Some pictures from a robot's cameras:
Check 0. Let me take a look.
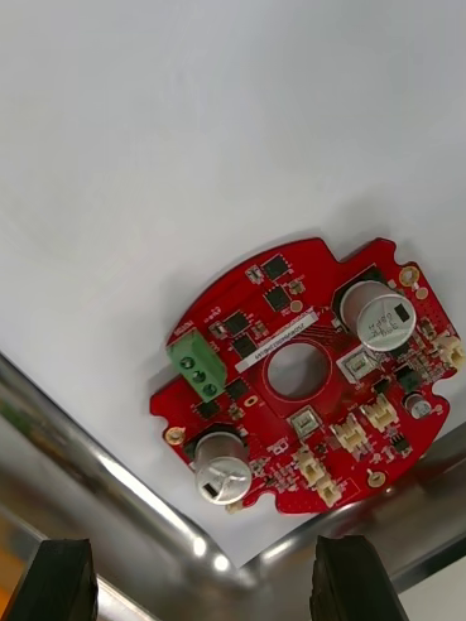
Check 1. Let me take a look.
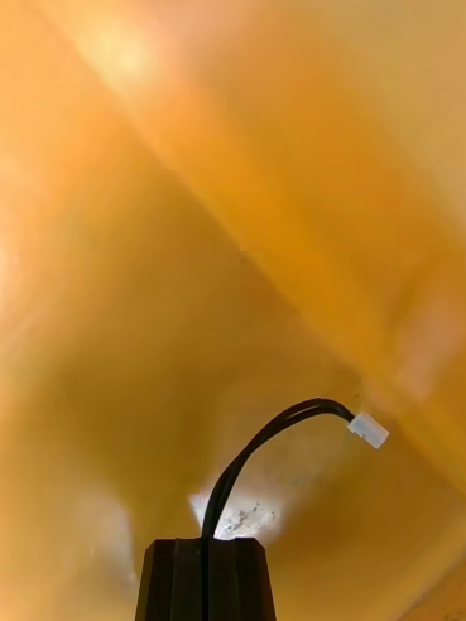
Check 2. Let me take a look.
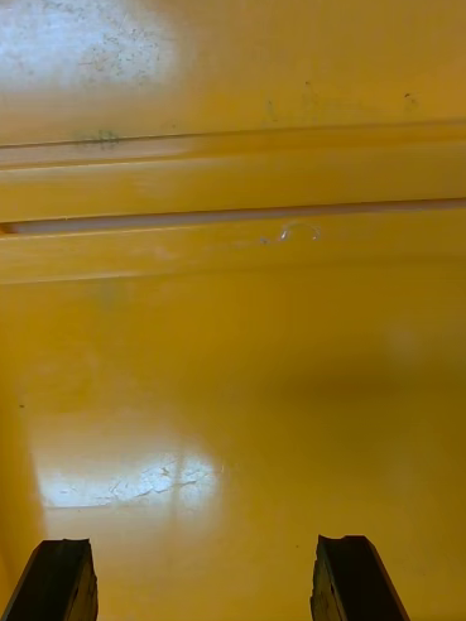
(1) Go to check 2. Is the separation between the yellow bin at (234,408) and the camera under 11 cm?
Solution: No
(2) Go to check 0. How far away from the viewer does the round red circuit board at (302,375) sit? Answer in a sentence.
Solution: I'd say 15.3 cm.
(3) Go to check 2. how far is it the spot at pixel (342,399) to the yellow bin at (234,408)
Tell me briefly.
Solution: Roughly 5.1 cm.
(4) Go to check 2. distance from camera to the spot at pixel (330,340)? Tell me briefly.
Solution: Maybe 22.2 cm.
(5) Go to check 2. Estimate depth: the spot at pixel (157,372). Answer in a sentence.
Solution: It's about 22.5 cm away.
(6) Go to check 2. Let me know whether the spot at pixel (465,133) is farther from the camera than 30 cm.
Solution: No
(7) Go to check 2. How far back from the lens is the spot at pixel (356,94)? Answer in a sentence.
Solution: I'd estimate 18.9 cm.
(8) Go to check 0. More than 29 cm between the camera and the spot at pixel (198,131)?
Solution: No
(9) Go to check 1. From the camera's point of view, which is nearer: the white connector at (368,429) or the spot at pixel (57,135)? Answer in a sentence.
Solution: It looks like the spot at pixel (57,135) is nearer.
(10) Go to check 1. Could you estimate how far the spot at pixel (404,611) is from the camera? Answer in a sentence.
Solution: It's 14.2 cm away.
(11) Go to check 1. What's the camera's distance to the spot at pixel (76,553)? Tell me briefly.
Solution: Depth: 11.0 cm.
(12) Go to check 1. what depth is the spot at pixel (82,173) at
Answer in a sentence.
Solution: I'd estimate 9.2 cm.
